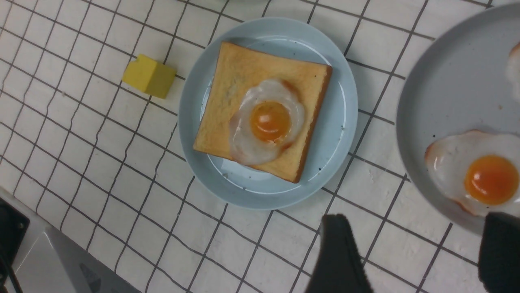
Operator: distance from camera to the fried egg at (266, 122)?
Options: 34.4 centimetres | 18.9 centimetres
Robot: 34.4 centimetres
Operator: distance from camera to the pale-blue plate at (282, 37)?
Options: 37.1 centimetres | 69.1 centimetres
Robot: 37.1 centimetres
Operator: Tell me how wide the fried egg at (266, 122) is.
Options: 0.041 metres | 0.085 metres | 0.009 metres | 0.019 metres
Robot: 0.085 metres
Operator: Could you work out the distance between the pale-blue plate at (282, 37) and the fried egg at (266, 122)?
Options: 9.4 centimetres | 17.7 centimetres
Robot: 9.4 centimetres
